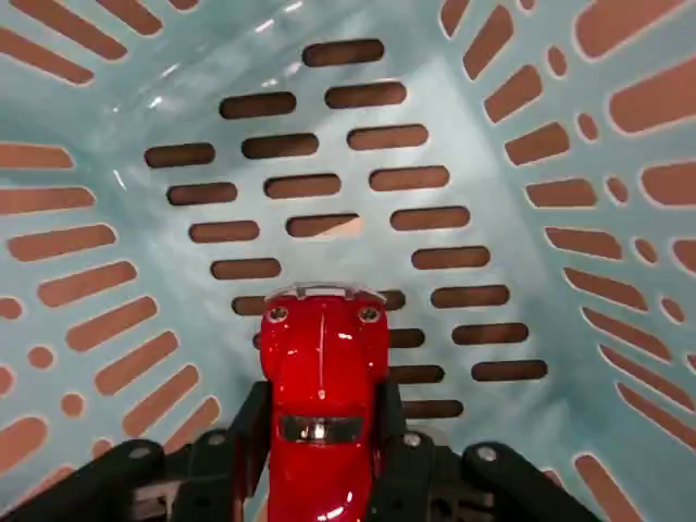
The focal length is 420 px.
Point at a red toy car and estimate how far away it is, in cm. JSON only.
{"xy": [321, 390], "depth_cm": 12.8}
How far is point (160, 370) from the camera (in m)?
0.184
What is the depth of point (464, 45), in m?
0.159
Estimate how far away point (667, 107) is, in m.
0.086
